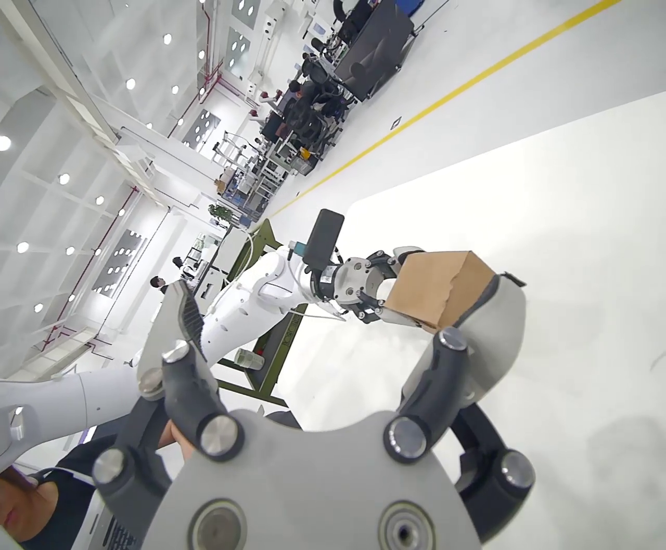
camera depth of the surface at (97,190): 506.6 cm.
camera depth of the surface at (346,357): 49.9 cm.
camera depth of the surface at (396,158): 212.0 cm.
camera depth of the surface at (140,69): 434.9 cm.
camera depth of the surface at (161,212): 620.2 cm.
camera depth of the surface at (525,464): 6.1 cm.
